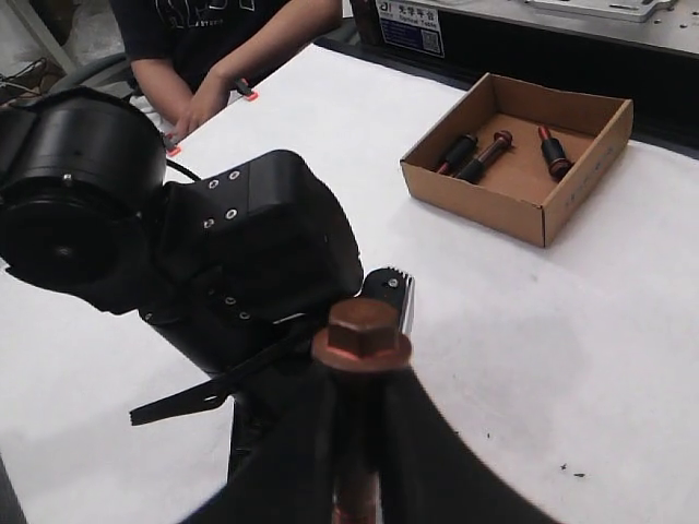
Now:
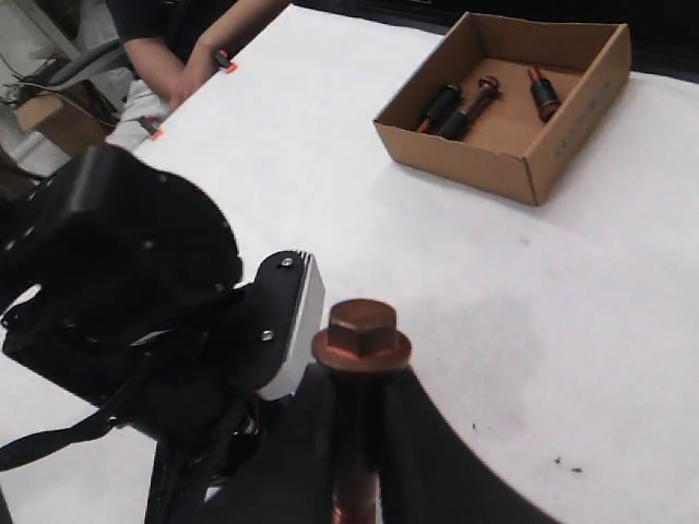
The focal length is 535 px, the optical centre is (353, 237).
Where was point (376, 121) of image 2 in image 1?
[403, 161]
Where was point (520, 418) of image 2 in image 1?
[531, 432]
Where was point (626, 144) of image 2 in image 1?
[622, 202]
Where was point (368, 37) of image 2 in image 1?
[388, 83]
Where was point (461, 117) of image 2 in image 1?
[477, 164]
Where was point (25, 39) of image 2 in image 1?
[12, 41]
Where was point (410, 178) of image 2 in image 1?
[428, 213]
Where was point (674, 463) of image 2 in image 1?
[664, 476]
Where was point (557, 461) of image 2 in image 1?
[563, 467]
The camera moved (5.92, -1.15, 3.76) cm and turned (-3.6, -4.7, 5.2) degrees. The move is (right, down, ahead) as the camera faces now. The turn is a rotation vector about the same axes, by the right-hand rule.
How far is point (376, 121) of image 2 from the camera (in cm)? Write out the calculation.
Same point in image 1: (403, 161)
Lens distortion: small
With the camera's turn undone = (403, 161) rotated by (3.6, 4.7, -5.2) degrees = (440, 119)
Shift in x = 440 - 376 = 64 px
Pixels from centre = 440 - 353 = 87 px
Depth = (focal length × move right - pixels from centre × move ahead) / shift = (535 × 5.92 - 87 × 3.76) / 64 = (3167.2 - 327.12) / 64 = 2840.08 / 64 = 44.4 cm
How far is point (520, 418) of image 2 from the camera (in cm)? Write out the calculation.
Same point in image 1: (531, 432)
Lens distortion: small
With the camera's turn undone = (531, 432) rotated by (3.6, 4.7, -5.2) degrees = (593, 381)
Shift in x = 593 - 520 = 73 px
Pixels from centre = 593 - 353 = 240 px
Depth = (focal length × move right - pixels from centre × move ahead) / shift = (535 × 5.92 - 240 × 3.76) / 73 = (3167.2 - 902.4) / 73 = 2264.8 / 73 = 31.0 cm
